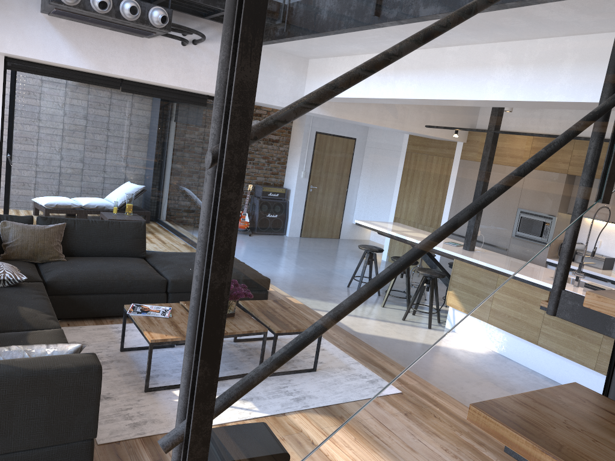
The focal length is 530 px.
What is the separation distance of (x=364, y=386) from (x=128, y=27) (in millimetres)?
4939

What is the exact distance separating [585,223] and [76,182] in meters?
6.62

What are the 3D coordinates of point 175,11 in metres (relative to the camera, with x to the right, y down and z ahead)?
(-1.37, -2.36, 5.52)

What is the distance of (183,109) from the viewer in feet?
21.4

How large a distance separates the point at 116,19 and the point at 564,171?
462cm

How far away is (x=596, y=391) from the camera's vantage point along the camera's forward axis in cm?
479

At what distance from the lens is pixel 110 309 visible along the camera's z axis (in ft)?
14.3

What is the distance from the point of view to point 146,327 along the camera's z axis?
11.3ft

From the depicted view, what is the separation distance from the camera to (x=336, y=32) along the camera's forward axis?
2.11 ft

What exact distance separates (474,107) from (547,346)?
494cm

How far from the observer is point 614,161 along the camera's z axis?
1021 mm

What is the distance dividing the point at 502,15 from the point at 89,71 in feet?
18.0

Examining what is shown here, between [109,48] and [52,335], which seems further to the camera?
[109,48]

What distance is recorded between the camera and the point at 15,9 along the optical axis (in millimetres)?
4790

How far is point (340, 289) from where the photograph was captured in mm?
738

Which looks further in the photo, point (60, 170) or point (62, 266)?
point (60, 170)

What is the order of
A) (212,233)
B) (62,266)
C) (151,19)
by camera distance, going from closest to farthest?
(212,233) → (62,266) → (151,19)

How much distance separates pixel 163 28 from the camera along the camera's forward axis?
481cm

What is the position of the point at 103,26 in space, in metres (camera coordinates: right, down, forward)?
(-1.94, -2.02, 5.05)

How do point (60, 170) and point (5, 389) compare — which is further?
point (60, 170)

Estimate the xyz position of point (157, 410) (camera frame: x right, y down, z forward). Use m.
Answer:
(-0.88, 1.01, 3.13)

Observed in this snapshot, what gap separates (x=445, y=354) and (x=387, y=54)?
508cm

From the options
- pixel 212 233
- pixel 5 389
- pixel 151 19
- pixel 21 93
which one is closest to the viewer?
pixel 212 233
